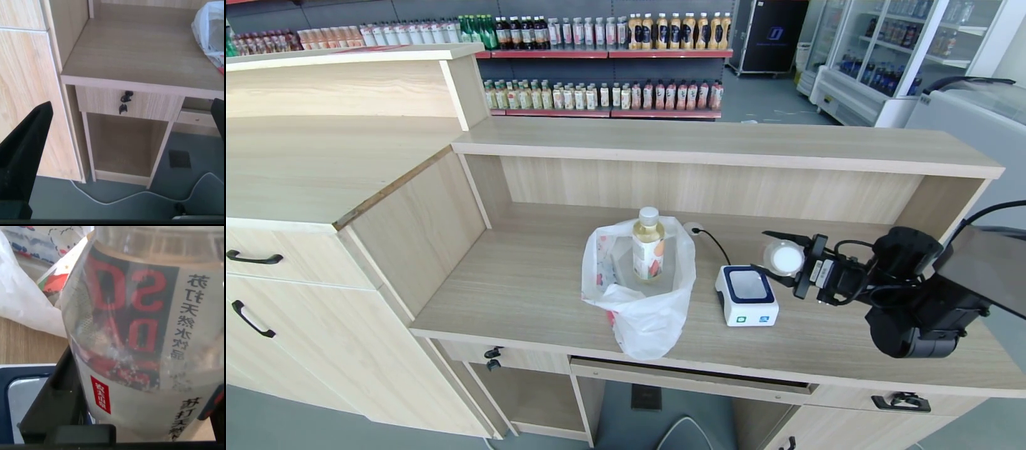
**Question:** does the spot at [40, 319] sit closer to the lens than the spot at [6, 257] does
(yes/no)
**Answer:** No.

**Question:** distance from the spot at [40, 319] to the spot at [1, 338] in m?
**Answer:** 0.058 m.

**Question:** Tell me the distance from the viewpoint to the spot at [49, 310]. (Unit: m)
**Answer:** 0.237 m.

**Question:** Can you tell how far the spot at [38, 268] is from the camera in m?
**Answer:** 0.375 m.

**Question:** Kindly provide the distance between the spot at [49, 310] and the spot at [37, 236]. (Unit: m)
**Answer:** 0.201 m.

